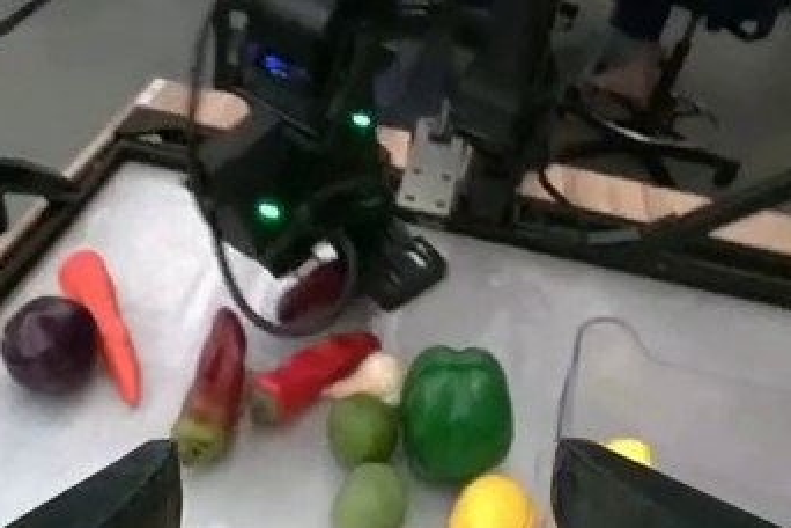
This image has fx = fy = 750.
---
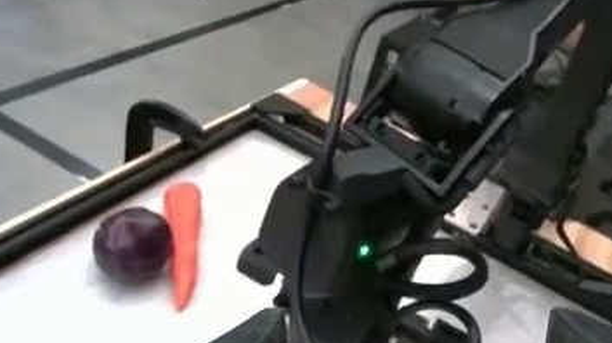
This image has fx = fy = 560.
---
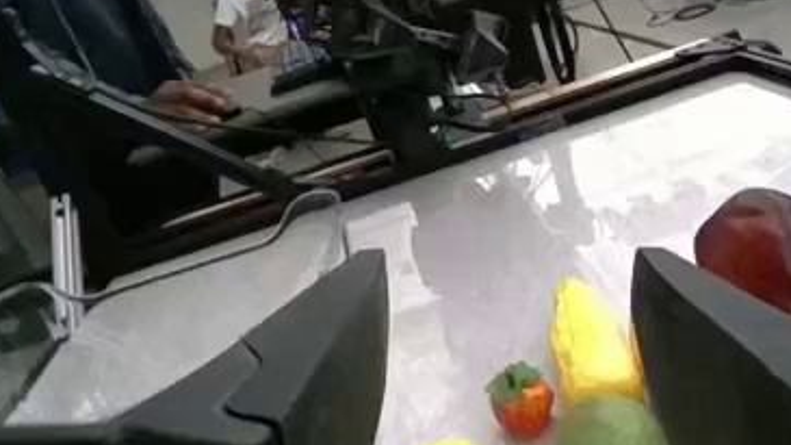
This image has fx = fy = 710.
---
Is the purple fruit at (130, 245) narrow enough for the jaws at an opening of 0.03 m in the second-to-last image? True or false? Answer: false
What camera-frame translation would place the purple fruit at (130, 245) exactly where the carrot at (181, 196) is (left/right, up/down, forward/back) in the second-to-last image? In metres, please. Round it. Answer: 0.02 m right, 0.05 m up, 0.09 m forward
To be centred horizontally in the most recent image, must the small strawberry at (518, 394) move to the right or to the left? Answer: left
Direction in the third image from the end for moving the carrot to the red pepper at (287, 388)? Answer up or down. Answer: down
